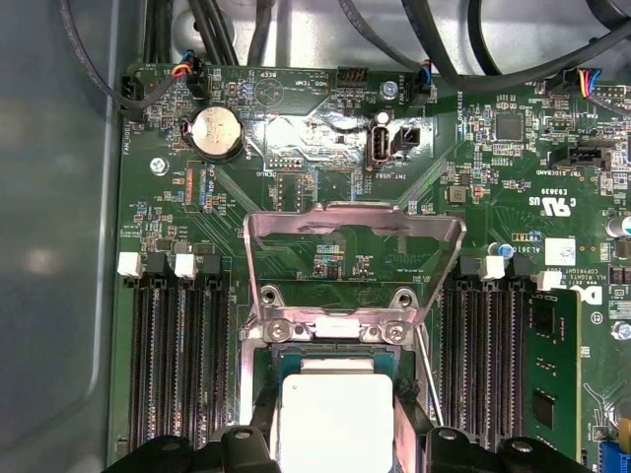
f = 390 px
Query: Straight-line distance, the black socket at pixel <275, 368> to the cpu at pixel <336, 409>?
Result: 2.9cm
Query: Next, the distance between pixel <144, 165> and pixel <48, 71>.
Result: 4.9cm
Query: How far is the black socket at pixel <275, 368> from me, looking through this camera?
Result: 15.5cm
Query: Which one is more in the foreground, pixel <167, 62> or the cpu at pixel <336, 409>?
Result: The cpu at pixel <336, 409>
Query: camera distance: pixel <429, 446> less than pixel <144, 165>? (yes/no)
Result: Yes
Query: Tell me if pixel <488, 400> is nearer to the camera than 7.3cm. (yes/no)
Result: No
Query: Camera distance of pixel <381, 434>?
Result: 14.3cm
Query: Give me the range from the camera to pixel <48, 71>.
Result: 11.8cm
